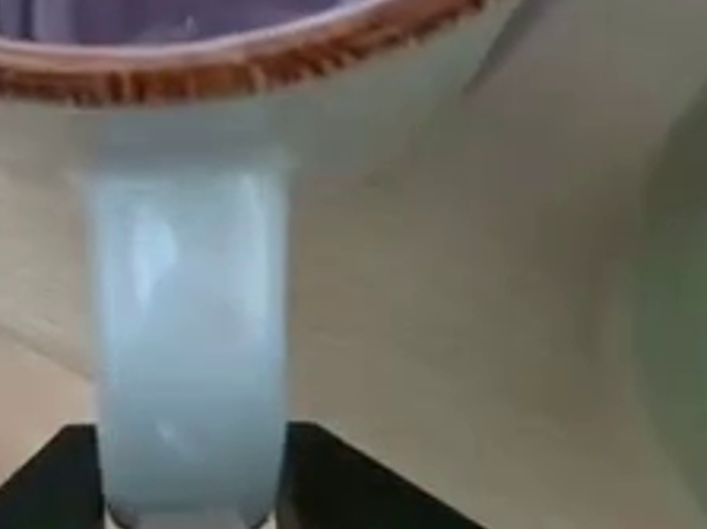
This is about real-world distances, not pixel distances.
The straight-line distance between pixel (610, 96) and pixel (229, 68) is 5 inches.
Looking through the camera, pixel (699, 36) is about 7 inches away.
In this image, the depth of pixel (461, 464) is roughly 6 inches.
The estimated depth of pixel (610, 96) from the camera is 7 inches.
Pixel (305, 308) lies at roughly 7 inches from the camera.
Straight-line distance, pixel (619, 204) to pixel (588, 39): 1 inch.
Looking through the camera, pixel (619, 204) is about 7 inches away.
